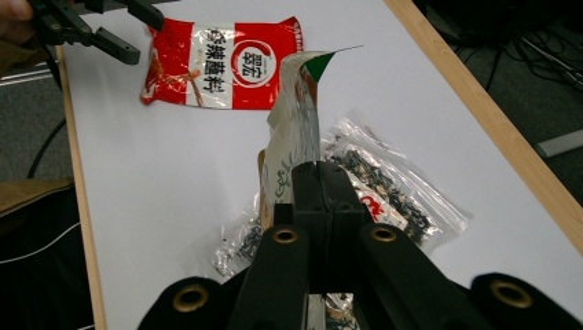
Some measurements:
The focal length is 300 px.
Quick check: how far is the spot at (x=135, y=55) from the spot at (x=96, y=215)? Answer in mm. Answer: That's roughly 171 mm.
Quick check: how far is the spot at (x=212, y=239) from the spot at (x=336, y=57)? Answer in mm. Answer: That's roughly 316 mm.
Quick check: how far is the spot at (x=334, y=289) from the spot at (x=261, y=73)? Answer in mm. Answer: That's roughly 377 mm.
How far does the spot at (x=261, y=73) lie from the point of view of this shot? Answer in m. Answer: It's 0.417 m away.
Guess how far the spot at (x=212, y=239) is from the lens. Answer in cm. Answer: Its depth is about 31.5 cm.
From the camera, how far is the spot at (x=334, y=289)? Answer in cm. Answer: About 8.1 cm from the camera.
